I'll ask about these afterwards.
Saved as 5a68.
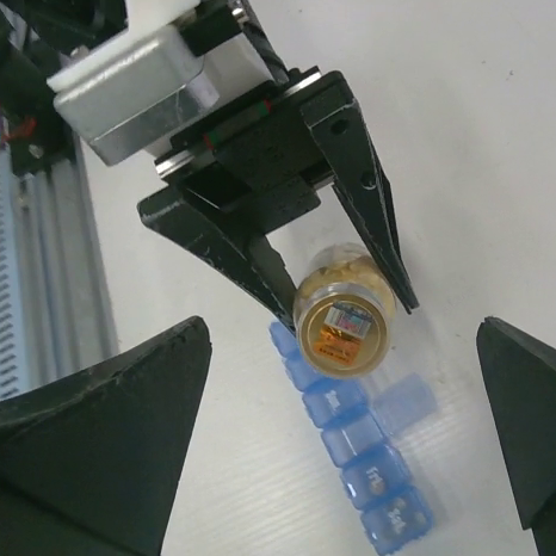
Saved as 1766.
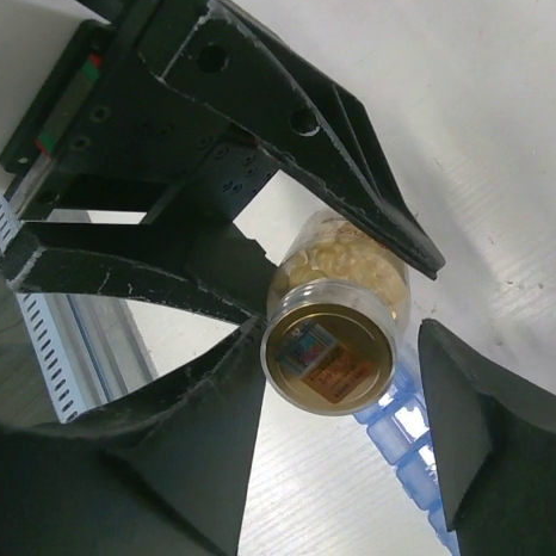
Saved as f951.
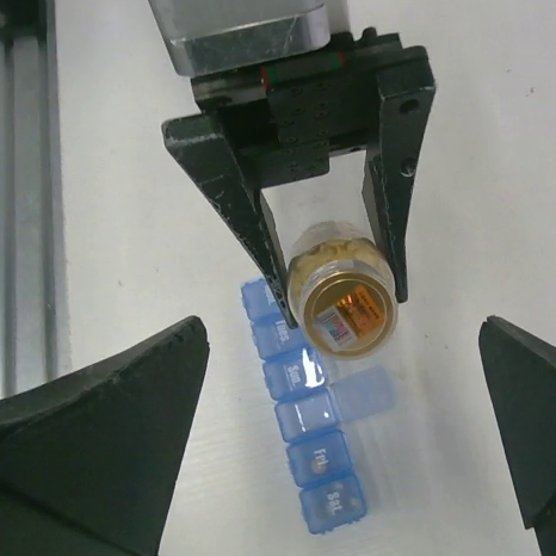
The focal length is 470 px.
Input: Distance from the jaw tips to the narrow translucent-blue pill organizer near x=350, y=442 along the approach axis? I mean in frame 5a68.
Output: 2.8 centimetres in the pointing direction.
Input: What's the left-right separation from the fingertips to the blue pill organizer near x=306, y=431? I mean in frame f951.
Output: Probably 2.7 centimetres to the left.
